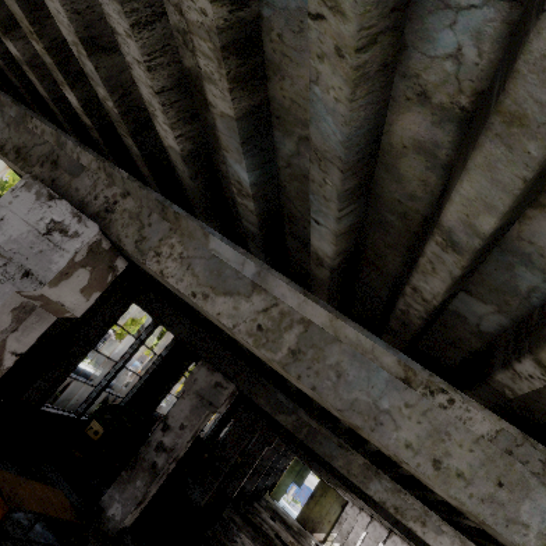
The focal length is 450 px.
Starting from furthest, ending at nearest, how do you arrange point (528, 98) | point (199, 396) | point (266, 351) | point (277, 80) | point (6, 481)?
point (199, 396) > point (6, 481) > point (266, 351) > point (277, 80) > point (528, 98)

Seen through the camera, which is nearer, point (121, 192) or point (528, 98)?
point (528, 98)

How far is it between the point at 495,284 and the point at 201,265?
1.59 metres

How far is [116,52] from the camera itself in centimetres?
229

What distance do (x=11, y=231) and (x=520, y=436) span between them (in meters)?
3.13

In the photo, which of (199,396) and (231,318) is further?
(199,396)

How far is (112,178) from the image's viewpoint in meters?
2.99

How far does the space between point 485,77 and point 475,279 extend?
1046mm

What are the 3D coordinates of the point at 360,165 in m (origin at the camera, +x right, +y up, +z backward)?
(0.33, 0.42, -1.69)

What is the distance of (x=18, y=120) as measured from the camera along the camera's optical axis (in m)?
3.33

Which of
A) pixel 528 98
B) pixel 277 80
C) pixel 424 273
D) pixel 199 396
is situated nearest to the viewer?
pixel 528 98

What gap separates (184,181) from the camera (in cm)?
287

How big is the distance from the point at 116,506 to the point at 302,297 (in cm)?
702

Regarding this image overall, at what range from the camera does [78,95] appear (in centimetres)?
288

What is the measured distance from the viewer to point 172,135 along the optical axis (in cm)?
238

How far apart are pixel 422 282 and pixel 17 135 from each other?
126 inches

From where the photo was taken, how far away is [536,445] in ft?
7.12

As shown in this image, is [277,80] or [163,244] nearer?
[277,80]

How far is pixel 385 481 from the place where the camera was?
765cm

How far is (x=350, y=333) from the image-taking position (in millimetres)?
2440

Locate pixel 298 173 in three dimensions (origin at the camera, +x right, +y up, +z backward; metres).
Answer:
(0.12, 0.51, -2.21)

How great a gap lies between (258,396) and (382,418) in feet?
20.3

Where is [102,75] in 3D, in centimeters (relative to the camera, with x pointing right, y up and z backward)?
(-97, 112, -235)
